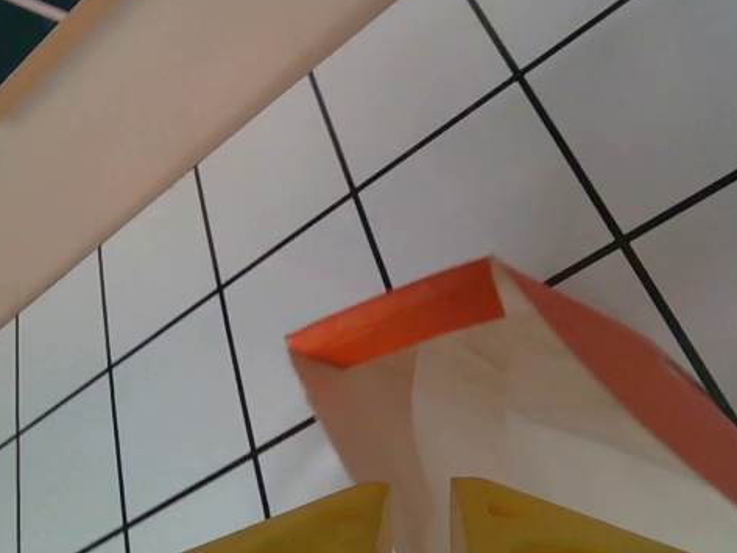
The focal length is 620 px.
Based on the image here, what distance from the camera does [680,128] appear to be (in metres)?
0.235

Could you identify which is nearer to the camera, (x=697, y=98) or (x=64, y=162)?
(x=697, y=98)

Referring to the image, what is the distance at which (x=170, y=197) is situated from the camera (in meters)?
0.416

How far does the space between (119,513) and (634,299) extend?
0.978 ft

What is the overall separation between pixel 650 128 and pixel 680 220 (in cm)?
4.3

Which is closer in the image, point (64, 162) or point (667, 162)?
point (667, 162)

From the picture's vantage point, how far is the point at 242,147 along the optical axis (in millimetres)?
388

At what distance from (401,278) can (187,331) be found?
14.5 cm

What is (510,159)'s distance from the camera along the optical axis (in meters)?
0.275

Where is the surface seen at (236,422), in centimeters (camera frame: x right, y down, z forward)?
(-6.8, 7.6, 32.1)

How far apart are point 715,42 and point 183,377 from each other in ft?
1.015

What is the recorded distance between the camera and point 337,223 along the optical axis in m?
0.323

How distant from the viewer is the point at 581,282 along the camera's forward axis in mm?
239

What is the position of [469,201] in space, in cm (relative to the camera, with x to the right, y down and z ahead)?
(4.7, -3.4, 28.0)

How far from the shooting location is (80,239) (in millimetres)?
441

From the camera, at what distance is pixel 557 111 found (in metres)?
0.268

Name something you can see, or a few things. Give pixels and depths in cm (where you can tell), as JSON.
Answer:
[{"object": "orange filter pack", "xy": [399, 309], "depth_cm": 12.2}, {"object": "white coffee filter", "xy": [446, 413]}]

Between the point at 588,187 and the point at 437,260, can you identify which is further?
the point at 437,260
